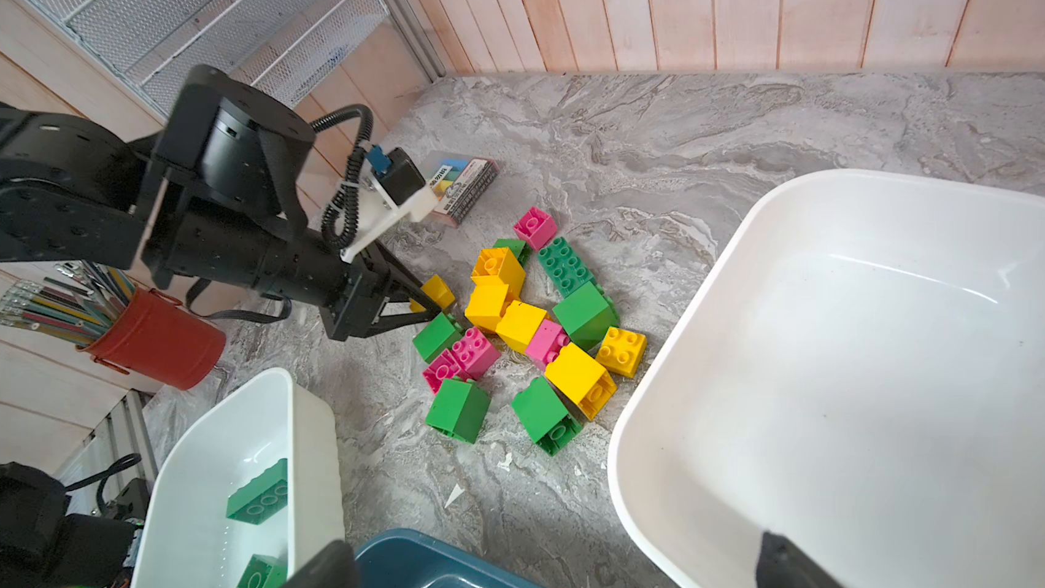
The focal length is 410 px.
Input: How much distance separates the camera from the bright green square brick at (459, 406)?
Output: around 32.8 cm
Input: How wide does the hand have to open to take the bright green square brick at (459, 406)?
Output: around 4.3 cm
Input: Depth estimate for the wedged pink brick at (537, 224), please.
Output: around 41.6 cm
